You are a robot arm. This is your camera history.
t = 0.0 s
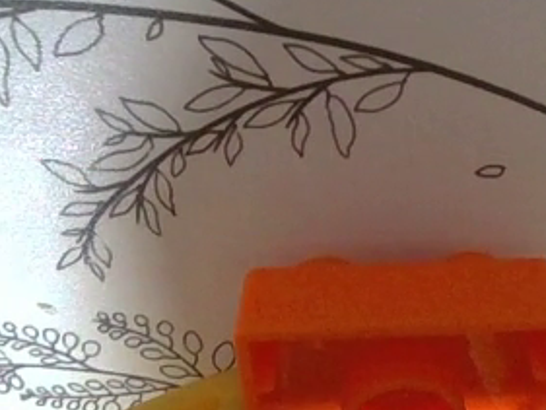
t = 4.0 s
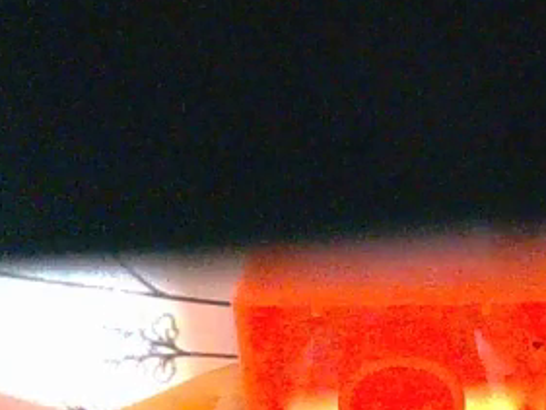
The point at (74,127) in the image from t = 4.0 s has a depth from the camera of 84mm.
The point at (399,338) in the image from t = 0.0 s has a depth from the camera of 77mm.
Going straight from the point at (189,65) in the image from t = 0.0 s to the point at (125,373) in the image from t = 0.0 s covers 42mm.
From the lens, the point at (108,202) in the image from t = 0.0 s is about 83mm away.
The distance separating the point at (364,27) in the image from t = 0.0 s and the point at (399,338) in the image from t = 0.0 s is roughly 31mm.
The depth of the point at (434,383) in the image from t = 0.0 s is 76mm.
